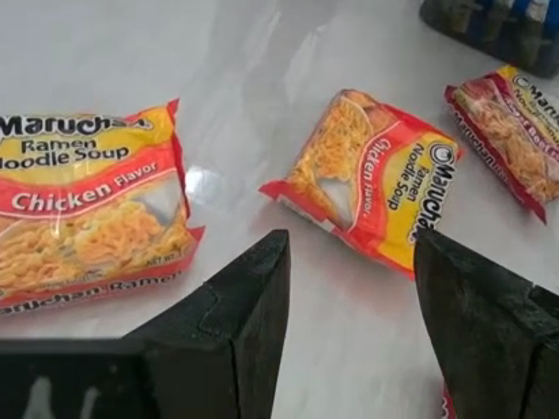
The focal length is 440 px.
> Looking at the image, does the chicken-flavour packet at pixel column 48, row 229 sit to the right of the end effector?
no
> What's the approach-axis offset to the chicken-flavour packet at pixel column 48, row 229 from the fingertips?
approx. 0.094 m
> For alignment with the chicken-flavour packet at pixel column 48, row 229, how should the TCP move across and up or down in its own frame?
left 0.140 m / down 0.040 m
